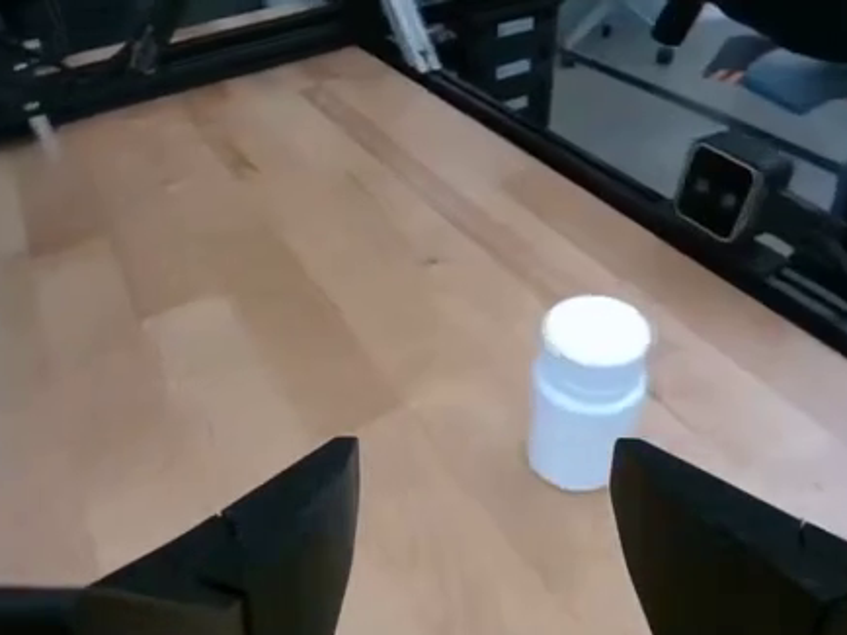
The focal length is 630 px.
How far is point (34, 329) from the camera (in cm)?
34.3
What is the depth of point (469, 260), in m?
0.362
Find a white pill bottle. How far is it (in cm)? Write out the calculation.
Location: (588, 397)
Opposite edges: (533, 389), (644, 398)
Size in pixels = √((644 - 533)² + (398 - 389)²) = 111 px
Physical size ≈ 3.8 cm
Distance = focal length · physical size / size in pixels = 630 · 3.8 / 111 = 21.6 cm
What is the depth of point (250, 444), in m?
0.276
